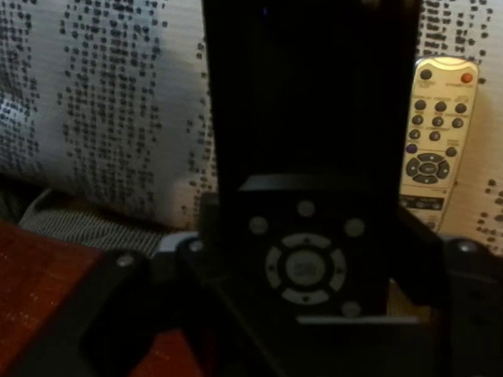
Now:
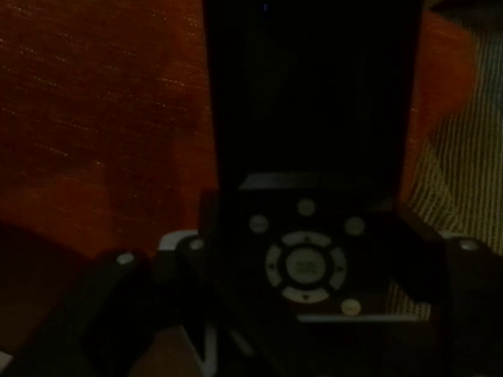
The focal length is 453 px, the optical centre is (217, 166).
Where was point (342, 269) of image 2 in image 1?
moved
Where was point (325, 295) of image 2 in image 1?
moved
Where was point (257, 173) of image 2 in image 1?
moved
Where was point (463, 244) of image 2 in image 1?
on the gripper
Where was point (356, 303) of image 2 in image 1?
moved
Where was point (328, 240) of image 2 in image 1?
moved
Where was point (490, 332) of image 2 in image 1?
on the gripper
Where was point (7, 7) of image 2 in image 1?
out of view
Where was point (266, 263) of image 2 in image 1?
moved
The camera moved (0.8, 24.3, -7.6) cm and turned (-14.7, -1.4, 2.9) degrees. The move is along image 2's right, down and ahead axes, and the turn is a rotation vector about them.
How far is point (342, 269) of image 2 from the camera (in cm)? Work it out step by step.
Match in image 1: it moved, so can't triangulate
Depth by eye ≈ 14.4 cm
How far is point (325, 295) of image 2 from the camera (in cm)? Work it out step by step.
Match in image 1: it moved, so can't triangulate
Depth by eye ≈ 14.7 cm
